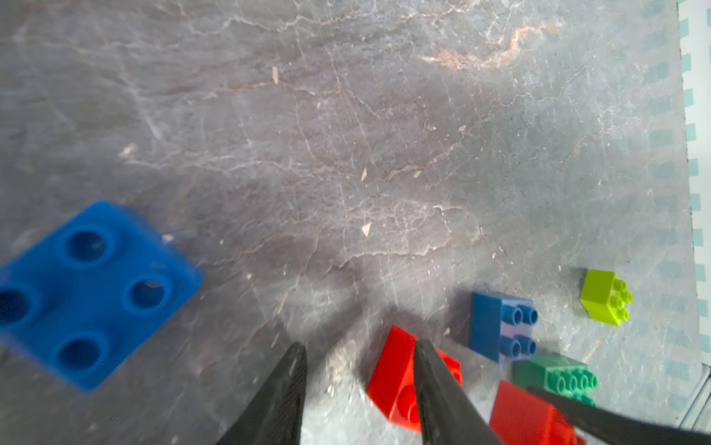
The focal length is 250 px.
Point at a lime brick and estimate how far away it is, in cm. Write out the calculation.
Location: (606, 295)
Edge pixels: (601, 321), (614, 272)
Span in the image = √((614 - 601)² + (321 - 272)²) = 51 px
Real span ≈ 4.3 cm
Depth = focal length · real span / span in the image = 250 · 4.3 / 51 = 21.1 cm
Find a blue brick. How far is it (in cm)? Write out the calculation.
Location: (504, 316)
Edge pixels: (470, 326), (532, 328)
Span in the image = √((532 - 470)² + (328 - 326)²) = 62 px
Real span ≈ 3.5 cm
Depth = focal length · real span / span in the image = 250 · 3.5 / 62 = 14.1 cm
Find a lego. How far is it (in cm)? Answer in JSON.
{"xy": [391, 386], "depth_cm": 10.6}
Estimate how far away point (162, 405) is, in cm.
8.1
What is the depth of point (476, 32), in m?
0.164
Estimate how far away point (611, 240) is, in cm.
26.0
